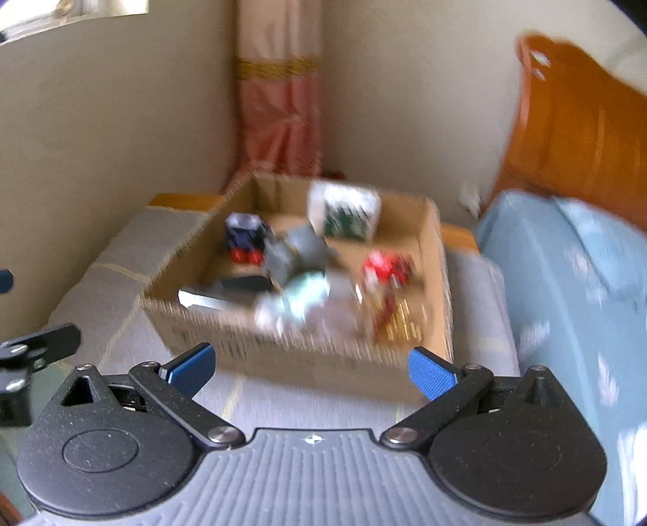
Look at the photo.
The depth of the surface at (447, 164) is 105.5 cm.
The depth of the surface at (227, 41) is 61.1 cm.
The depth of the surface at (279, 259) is 29.4 cm.
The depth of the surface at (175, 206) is 46.1 cm.
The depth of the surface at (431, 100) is 89.8 cm.
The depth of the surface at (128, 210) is 48.9 cm.
